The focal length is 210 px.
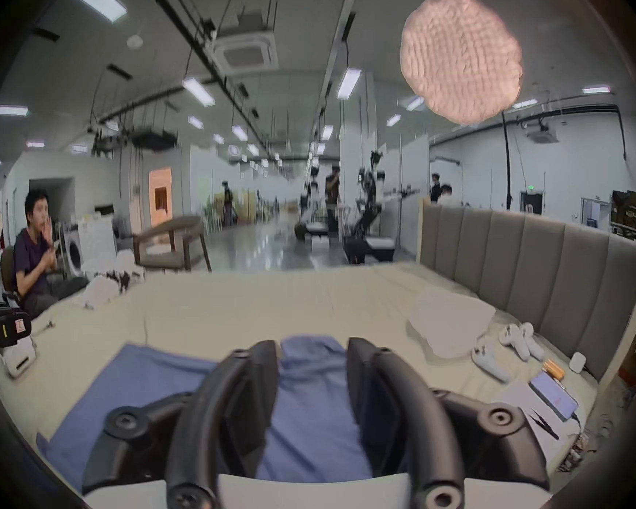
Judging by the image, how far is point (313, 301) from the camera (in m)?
0.750

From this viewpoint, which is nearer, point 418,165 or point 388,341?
point 388,341

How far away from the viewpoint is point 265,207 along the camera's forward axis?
24.487 feet

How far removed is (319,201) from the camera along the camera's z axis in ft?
13.536

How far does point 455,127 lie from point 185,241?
29.034 feet

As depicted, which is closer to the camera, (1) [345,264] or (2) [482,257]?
(2) [482,257]

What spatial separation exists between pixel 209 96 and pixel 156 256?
430.5cm

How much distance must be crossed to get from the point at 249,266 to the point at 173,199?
18.182 feet

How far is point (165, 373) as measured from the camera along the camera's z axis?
34.3 cm

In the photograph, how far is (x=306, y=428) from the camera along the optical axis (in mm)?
274

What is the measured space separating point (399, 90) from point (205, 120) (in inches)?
276.45

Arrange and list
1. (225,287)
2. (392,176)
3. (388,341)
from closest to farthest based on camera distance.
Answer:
(388,341) < (225,287) < (392,176)

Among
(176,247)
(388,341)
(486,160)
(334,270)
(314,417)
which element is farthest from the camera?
(486,160)

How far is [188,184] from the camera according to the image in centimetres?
593.1

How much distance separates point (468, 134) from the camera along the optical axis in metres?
5.560

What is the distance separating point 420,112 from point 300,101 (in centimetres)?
469.7

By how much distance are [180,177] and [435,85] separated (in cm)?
770.6

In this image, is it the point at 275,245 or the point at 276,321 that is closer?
the point at 276,321

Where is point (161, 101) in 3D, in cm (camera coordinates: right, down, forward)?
(-520.5, -507.6, 429.9)

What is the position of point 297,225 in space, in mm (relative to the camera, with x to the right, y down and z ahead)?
(-420, -594, 4259)

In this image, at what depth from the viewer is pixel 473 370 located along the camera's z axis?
350 millimetres

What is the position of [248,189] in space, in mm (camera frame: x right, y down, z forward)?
(-2550, -2387, 7100)

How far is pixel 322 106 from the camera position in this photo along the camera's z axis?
589.7 cm
